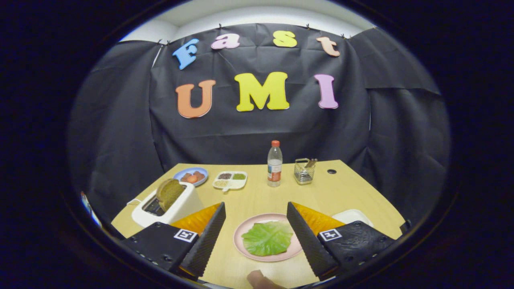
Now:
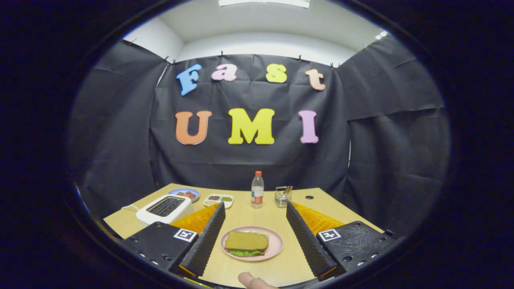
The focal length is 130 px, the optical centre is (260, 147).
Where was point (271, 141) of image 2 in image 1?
[286, 106]
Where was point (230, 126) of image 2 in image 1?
[238, 92]
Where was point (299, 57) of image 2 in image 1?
[307, 25]
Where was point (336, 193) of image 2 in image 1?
[356, 165]
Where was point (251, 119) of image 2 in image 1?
[261, 83]
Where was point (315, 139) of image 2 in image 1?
[335, 105]
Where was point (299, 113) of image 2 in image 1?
[315, 76]
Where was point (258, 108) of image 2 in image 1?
[267, 72]
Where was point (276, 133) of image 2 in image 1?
[290, 98]
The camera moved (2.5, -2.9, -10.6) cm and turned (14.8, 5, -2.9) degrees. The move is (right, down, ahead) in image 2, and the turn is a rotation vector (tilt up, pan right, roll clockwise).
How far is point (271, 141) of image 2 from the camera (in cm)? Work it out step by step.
In image 1: (286, 106)
Lens distortion: too large to triangulate
Estimated depth ≈ 99.0 cm
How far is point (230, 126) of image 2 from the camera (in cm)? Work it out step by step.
In image 1: (238, 92)
Lens distortion: too large to triangulate
Estimated depth ≈ 96.2 cm
